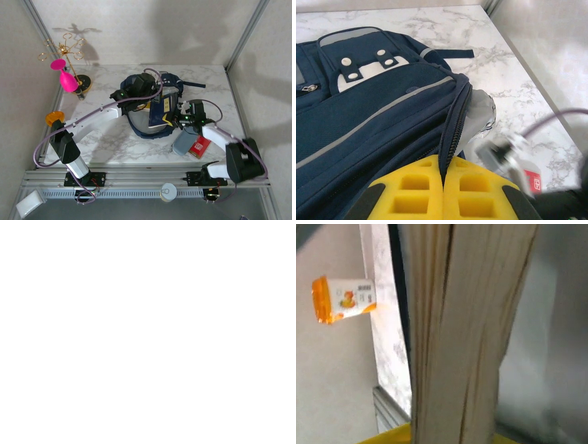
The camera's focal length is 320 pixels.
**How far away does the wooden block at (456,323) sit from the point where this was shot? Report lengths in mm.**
Approximately 53 millimeters.

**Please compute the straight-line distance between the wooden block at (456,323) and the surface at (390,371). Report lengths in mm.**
~585 millimeters

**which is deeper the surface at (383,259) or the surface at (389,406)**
the surface at (389,406)

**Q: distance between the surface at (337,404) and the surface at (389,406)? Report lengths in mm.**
Somewhere around 167 millimeters.

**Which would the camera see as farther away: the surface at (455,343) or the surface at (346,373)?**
The farther one is the surface at (346,373).

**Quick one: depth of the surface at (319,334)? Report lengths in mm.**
It's about 728 millimeters away.

